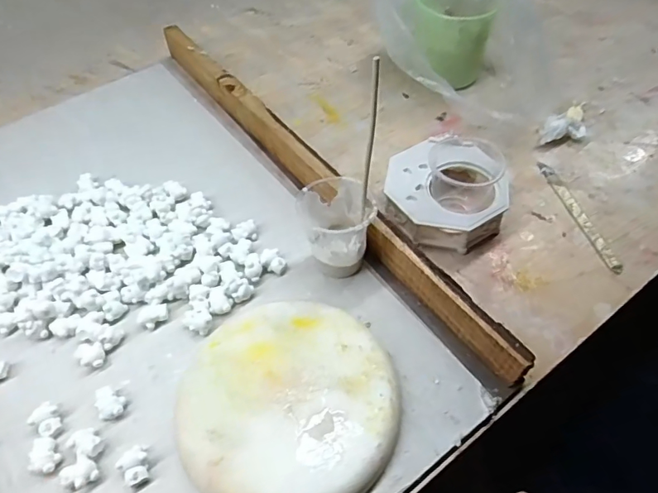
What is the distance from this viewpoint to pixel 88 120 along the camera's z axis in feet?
1.944

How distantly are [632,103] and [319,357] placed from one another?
49.3 centimetres

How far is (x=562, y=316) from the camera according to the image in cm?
41.6

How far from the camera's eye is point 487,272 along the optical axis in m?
0.448

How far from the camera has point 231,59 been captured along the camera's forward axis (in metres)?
0.661

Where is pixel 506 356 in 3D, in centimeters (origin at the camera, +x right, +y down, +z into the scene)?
(13.2, 8.2, 35.6)

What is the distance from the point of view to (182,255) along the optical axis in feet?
1.465

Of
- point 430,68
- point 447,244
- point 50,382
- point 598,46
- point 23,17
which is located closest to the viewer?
point 50,382

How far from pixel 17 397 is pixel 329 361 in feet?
0.822

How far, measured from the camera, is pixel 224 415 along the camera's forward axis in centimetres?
35.1

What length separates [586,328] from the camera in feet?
1.351

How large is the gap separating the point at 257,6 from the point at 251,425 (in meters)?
0.641

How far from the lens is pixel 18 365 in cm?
39.9

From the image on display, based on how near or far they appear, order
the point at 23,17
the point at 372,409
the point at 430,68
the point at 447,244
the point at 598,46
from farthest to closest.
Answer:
the point at 23,17 > the point at 598,46 > the point at 430,68 > the point at 447,244 > the point at 372,409

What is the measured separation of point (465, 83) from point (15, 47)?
2.130 feet

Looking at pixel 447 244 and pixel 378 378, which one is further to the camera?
pixel 447 244

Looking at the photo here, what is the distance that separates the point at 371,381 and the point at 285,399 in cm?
6.6

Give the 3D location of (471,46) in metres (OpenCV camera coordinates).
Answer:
(0.164, -0.231, 0.555)

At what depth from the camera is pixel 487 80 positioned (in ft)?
1.988

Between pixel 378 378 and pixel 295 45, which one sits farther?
pixel 295 45

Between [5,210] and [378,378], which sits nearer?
[378,378]

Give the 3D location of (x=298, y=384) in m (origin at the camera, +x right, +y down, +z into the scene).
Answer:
(-0.023, 0.104, 0.364)

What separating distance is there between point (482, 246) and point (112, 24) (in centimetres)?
64.5
